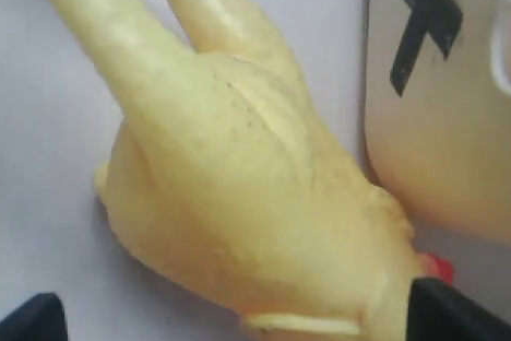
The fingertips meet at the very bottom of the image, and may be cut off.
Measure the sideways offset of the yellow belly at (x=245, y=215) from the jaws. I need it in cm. right 0.2cm
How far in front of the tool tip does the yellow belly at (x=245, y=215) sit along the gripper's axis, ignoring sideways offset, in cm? about 2.6cm
